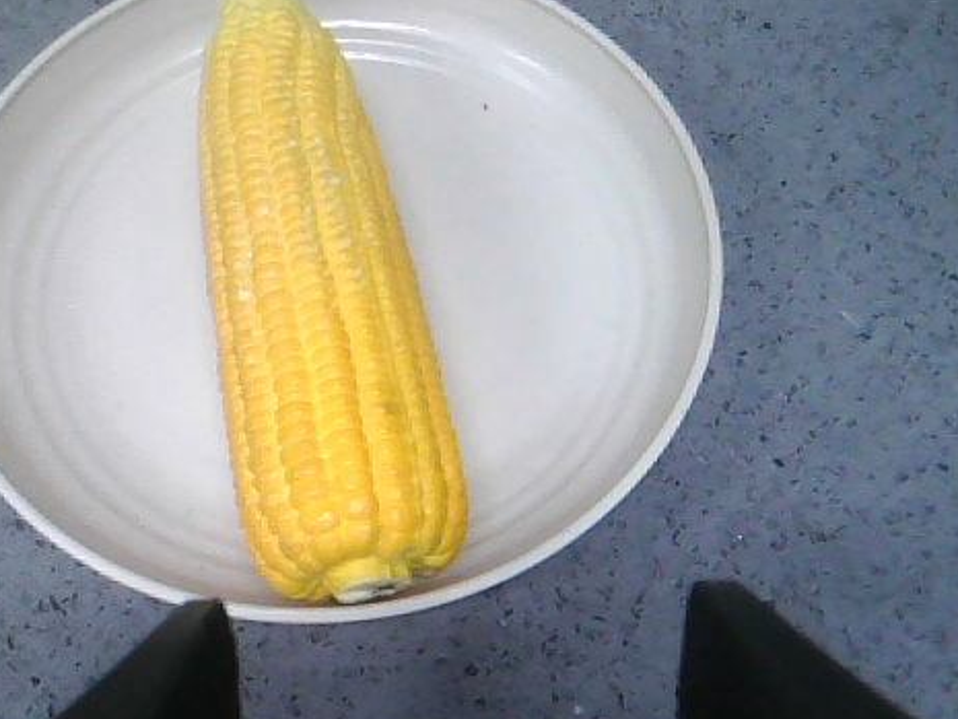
How much space is there between your fingertips and the white plate?
19.3 centimetres
Do you know how far the fingertips are from the cob?
8.6 centimetres
